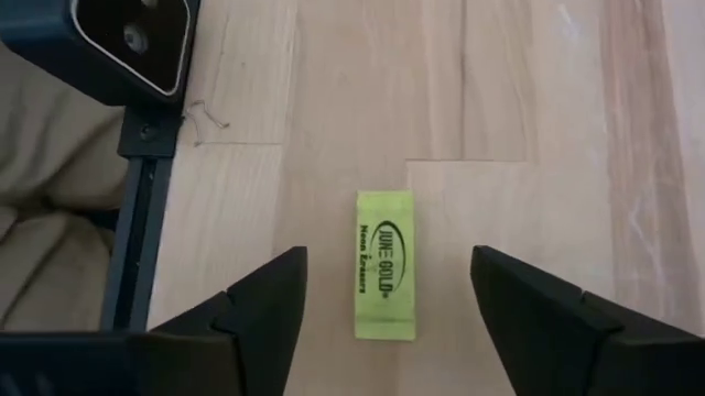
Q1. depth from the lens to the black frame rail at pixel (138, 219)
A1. 0.136m

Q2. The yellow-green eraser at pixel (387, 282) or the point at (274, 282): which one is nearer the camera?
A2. the point at (274, 282)

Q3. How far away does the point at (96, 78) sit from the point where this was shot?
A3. 0.112m

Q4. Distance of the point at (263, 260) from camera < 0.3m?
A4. yes

